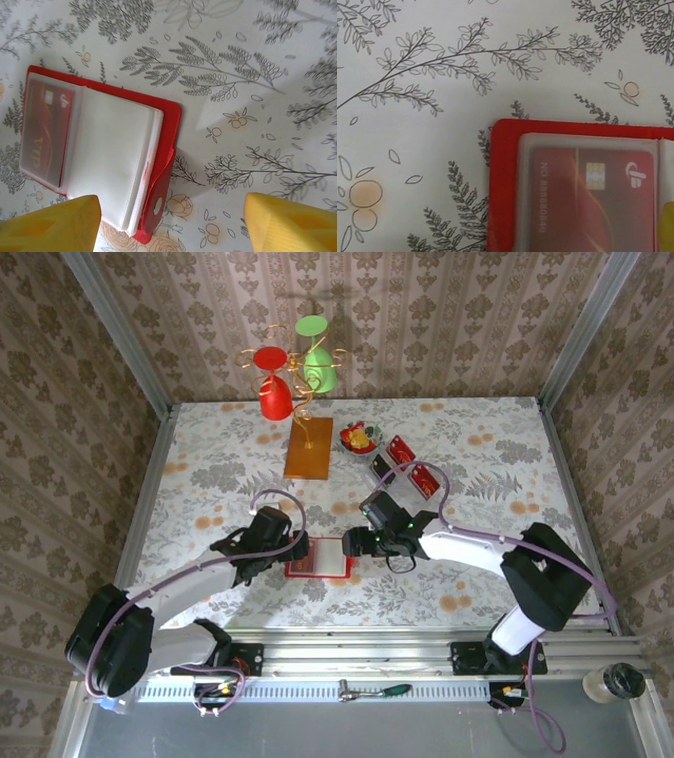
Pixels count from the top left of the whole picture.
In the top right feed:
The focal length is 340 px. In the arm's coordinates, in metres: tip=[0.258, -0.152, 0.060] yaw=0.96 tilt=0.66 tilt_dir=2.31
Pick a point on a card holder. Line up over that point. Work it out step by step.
Card holder: pixel (503, 219)
Where the gripper would land: (471, 203)
Error right in the picture ≈ 0.013 m
Error up in the picture ≈ -0.006 m
Picture right, in the arm's axes = (cos(yaw), sin(yaw)) = (cos(0.96), sin(0.96)) = (0.574, 0.819)
Picture up, in the arm's axes = (-sin(yaw), cos(yaw)) = (-0.819, 0.574)
Move = error right * picture right + error up * picture up = 0.013 * (0.574, 0.819) + (-0.006) * (-0.819, 0.574) = (0.012, 0.007) m
New position = tip + move = (0.258, -0.152) + (0.012, 0.007) = (0.270, -0.145) m
Length of the move = sqrt(0.012^2 + 0.007^2) = 0.014 m
Lined up before moving (within 0.02 m)? 0.014 < 0.02, so yes
